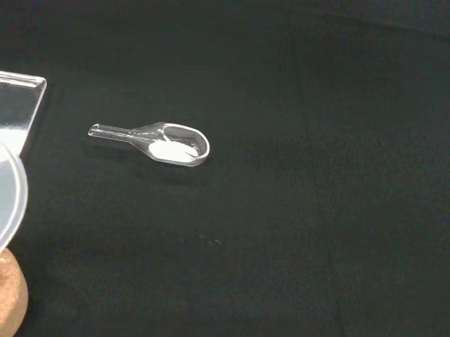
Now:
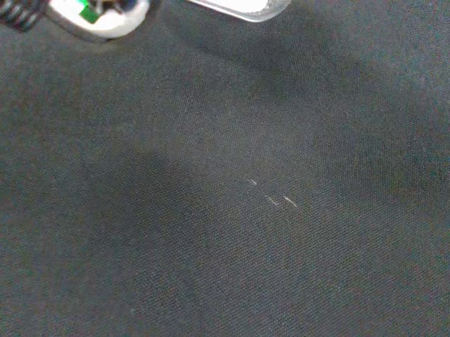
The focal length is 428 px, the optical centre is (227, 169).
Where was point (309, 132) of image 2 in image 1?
[226, 210]
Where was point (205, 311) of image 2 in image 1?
[192, 289]
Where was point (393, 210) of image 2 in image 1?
[267, 238]
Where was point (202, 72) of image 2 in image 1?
[176, 191]
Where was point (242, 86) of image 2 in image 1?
[194, 194]
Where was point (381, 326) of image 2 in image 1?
[265, 285]
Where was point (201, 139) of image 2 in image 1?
[180, 220]
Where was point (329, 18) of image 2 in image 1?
[229, 156]
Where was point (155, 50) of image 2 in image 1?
[154, 184]
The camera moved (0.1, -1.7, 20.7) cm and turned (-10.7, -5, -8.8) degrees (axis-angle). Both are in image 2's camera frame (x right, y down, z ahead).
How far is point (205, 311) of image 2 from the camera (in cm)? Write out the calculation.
Match in image 1: (192, 289)
Lens distortion: small
Without the rotation = (192, 289) rotated by (10.7, 5, 8.8) degrees = (219, 202)
Parallax in y = 202 - 311 = -109 px
Pixels from centre = 202 - 169 = 33 px
Depth = (focal length * move down - pixels from centre * move ahead) / parallax = (428 * (-1.7) - 33 * 20.7) / (-109) = (-727.6 - 683.1) / (-109) = -1410.7 / (-109) = 12.9 cm
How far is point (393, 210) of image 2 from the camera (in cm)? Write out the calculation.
Match in image 1: (267, 238)
Lens distortion: small
Without the rotation = (267, 238) rotated by (10.7, 5, 8.8) degrees = (299, 166)
Parallax in x = 299 - 393 = -94 px
Pixels from centre = 299 - 227 = 72 px
Depth = (focal length * move right - pixels from centre * move ahead) / parallax = (428 * 0.1 - 72 * 20.7) / (-94) = (42.8 - 1490.4) / (-94) = -1447.6 / (-94) = 15.4 cm
